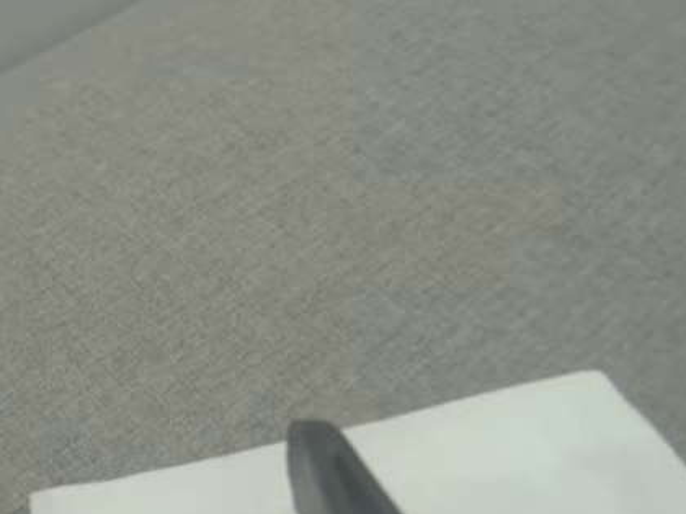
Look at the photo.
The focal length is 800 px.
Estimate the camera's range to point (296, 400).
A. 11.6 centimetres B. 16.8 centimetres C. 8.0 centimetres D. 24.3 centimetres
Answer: B.
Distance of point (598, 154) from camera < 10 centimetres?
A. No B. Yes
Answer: A.
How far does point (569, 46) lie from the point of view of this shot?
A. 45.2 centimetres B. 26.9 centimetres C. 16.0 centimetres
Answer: B.
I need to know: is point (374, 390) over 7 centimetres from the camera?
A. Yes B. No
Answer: A.
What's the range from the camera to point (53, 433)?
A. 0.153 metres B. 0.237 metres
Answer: A.
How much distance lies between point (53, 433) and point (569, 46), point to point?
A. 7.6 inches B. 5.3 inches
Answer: A.
